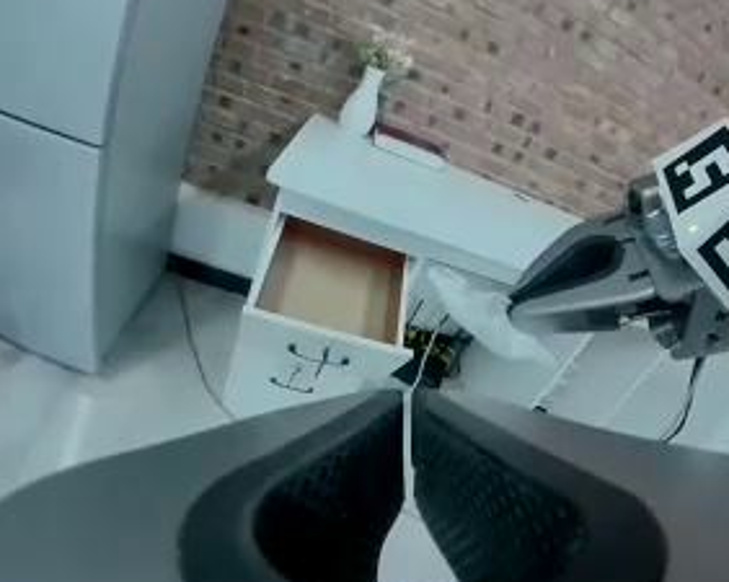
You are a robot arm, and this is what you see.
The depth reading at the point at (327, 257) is 101 centimeters.
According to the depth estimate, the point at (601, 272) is 24 centimeters from the camera.
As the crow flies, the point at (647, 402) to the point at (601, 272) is 139 centimeters.
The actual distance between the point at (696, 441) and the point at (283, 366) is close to 183 centimeters.
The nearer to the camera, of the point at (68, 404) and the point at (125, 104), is the point at (125, 104).
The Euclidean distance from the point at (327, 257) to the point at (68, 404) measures 87 centimeters.
